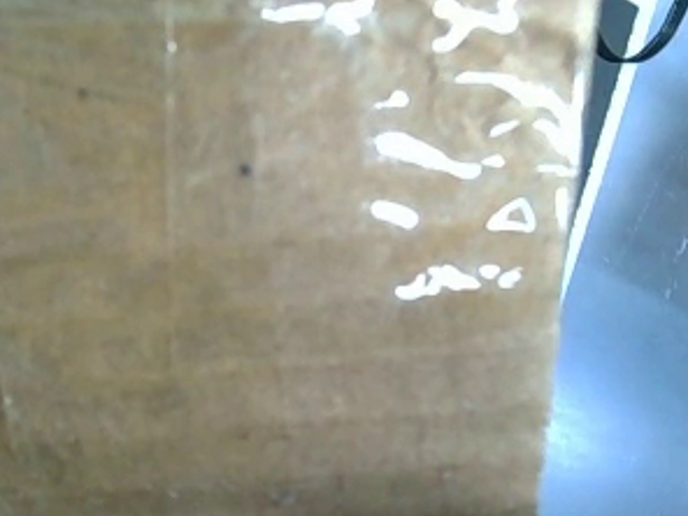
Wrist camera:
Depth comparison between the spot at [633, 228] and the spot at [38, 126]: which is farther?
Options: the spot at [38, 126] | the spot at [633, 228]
the spot at [633, 228]
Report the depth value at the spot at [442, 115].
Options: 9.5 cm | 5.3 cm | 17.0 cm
5.3 cm
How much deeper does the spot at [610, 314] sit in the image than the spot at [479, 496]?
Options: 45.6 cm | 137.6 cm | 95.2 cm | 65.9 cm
45.6 cm
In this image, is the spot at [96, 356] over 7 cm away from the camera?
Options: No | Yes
No
